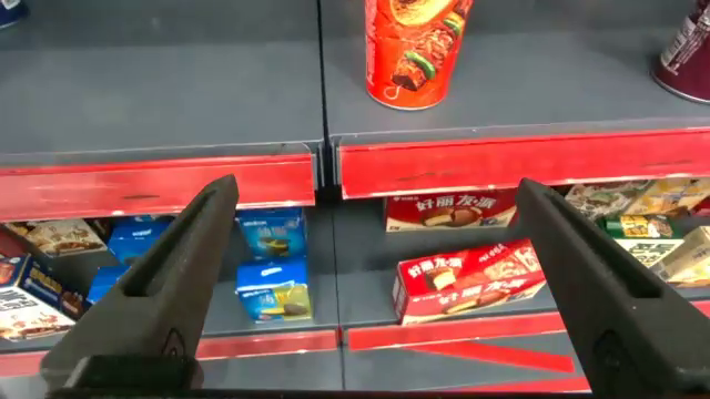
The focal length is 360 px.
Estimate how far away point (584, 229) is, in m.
0.095
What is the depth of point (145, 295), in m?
0.079
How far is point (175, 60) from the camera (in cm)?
32.5
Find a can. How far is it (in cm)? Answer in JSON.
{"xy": [413, 27], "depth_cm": 23.3}
